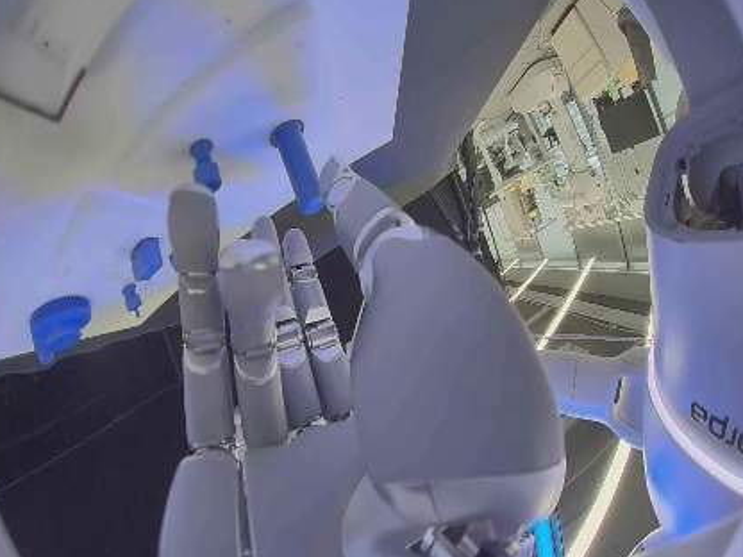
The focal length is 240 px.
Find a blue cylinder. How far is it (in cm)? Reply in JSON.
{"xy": [288, 138], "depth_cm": 12.5}
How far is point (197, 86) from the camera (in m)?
0.072
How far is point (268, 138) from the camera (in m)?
0.130
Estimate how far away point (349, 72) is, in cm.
12.3
